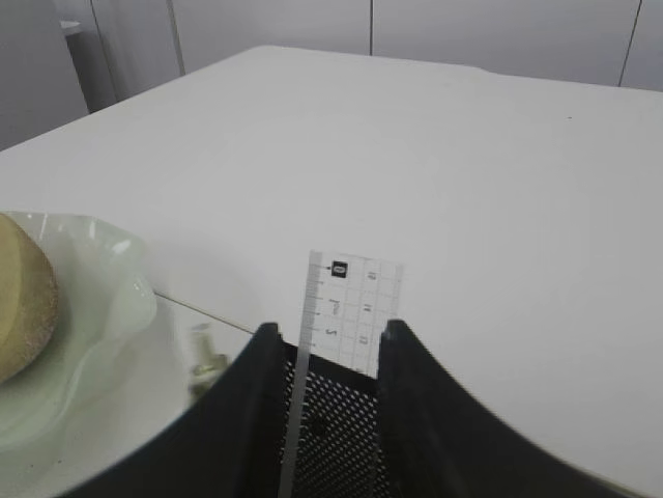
- How far does the spot at pixel (223, 257) lie from the point of view of this shot?
- 0.402 m from the camera.
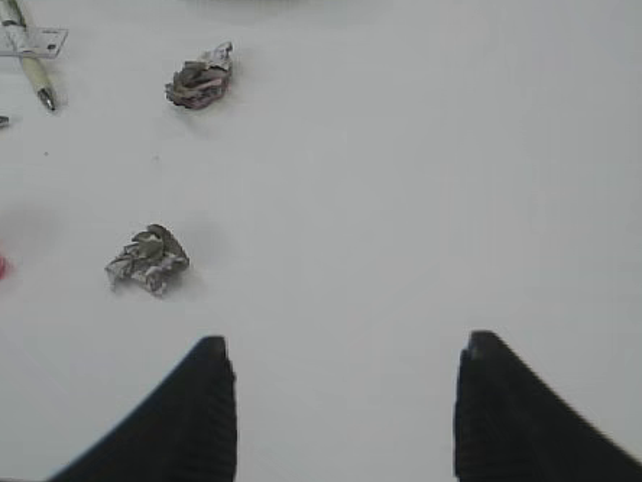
- How far does the paper seen at (146, 258) lie from the point of view of this shot?
- 0.369 m from the camera.
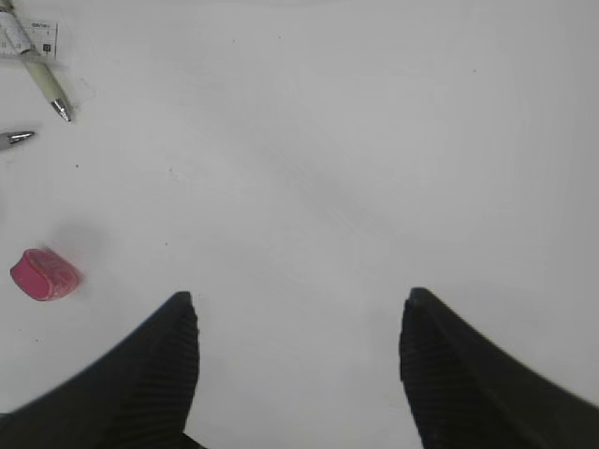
- How far does the pink sharpener seen at (43, 274) lie from the point of view of this shot?
- 0.310 m from the camera.
